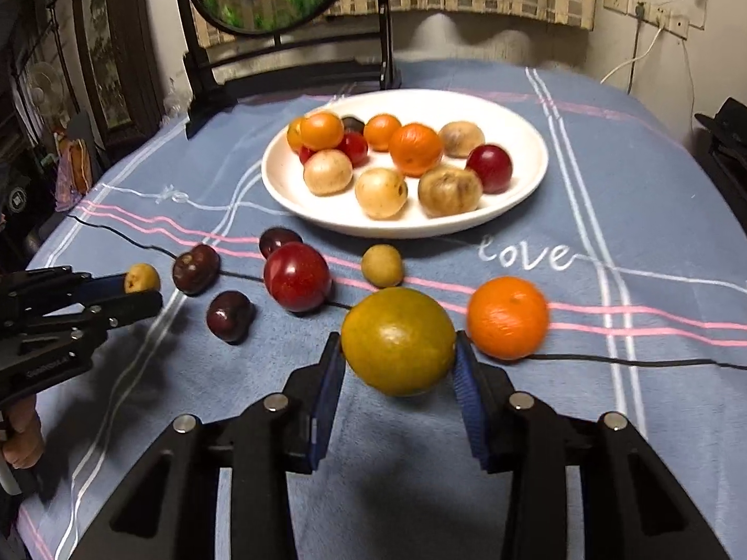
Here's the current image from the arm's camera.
Operator: A scanner reads this picture one horizontal line at a time, beginning with the top line. Which of the red fruit located at (490,162) or the yellow-green fruit located at (397,337) does it reach first?
[a] the yellow-green fruit [b] the red fruit
Robot: [b]
Operator: Stitching this image onto the right end of a panorama, would the orange located at (507,320) sit nearer the stitch line than the far edge?
[a] yes [b] no
Robot: [b]
Operator: Trimming the image upward from its lower edge, which of the orange located at (507,320) or the red fruit located at (490,162) is the last to be trimmed off?
[a] the red fruit [b] the orange
Robot: [a]
